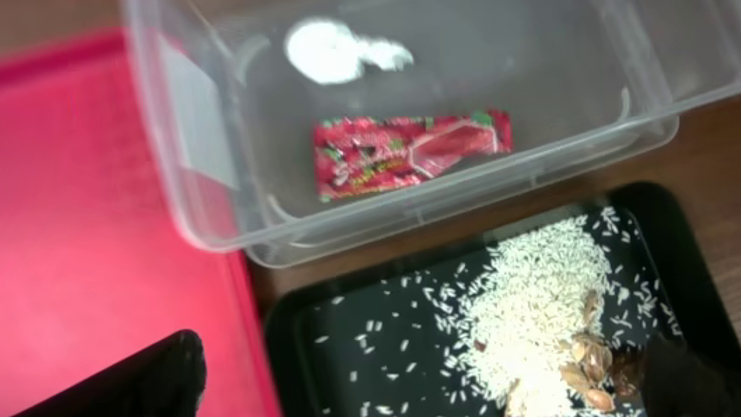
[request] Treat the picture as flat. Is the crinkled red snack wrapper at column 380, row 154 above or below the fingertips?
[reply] above
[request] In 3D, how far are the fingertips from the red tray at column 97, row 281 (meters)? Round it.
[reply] 0.30 m
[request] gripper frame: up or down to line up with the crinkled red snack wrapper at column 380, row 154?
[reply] down
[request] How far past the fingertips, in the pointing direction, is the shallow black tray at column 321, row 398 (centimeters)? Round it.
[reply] 14 cm
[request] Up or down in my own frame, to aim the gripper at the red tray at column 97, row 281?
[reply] down
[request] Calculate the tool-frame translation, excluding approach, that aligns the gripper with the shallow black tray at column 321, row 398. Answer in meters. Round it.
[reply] 0.07 m to the left, then 0.17 m down
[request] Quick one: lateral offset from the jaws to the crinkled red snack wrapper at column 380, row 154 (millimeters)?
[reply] 31 mm to the left
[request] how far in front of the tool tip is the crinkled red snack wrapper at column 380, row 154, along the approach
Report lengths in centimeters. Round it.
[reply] 23 cm
